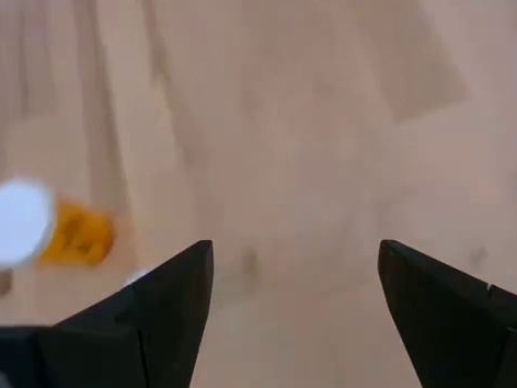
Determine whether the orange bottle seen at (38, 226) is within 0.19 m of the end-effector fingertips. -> yes
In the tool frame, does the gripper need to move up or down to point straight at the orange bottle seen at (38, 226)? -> down
